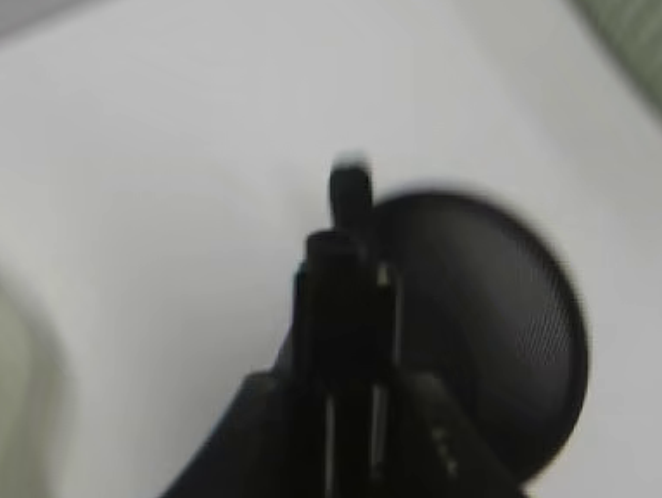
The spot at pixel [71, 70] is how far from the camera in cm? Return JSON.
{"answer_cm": 36.4}
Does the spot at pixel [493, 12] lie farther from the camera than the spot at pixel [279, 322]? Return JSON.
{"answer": true}
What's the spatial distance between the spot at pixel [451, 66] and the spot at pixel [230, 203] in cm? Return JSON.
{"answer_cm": 12.2}
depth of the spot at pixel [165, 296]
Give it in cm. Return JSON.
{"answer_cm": 33.9}
